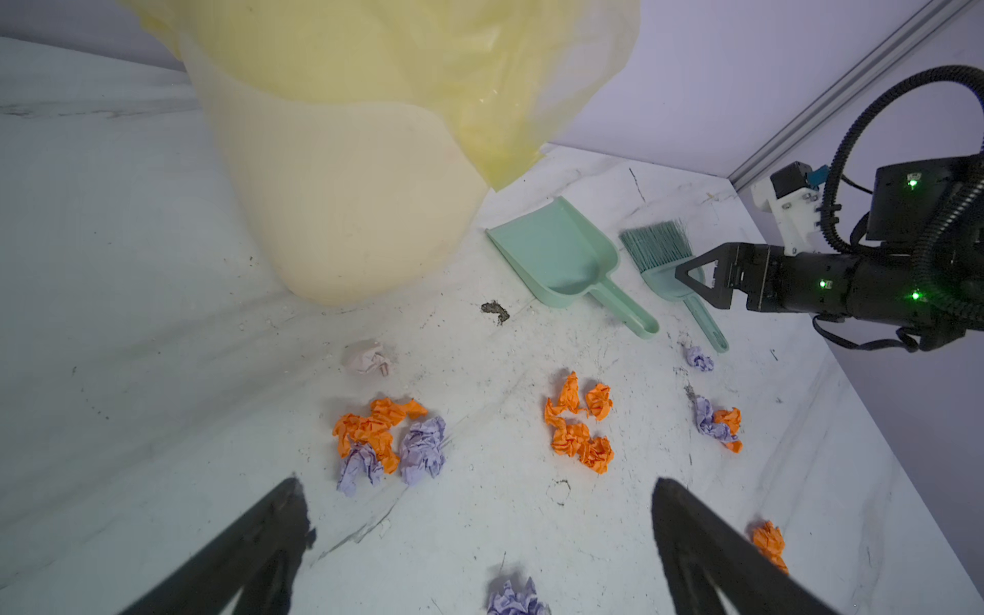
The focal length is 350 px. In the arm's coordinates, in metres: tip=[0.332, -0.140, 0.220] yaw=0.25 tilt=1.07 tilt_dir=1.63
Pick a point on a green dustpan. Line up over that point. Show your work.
Green dustpan: at (561, 254)
Spot straight below the gripper: (391, 527)
Offset right in the picture ≈ 0.177 m
Offset up in the picture ≈ 0.278 m
Picture right, in the arm's axes = (cos(yaw), sin(yaw)) = (cos(0.25), sin(0.25)) = (0.969, 0.247)
Picture up, in the arm's axes = (-sin(yaw), cos(yaw)) = (-0.247, 0.969)
Move = offset right × picture right + offset up × picture up = 0.177 × (0.969, 0.247) + 0.278 × (-0.247, 0.969) = (0.103, 0.313) m
New position = tip + move = (0.332, -0.140) + (0.103, 0.313) = (0.435, 0.173) m
Length of the move = √(0.103² + 0.313²) = 0.330 m
Lined up before the move (within 0.02 m)? 0.330 ≥ 0.02, so no
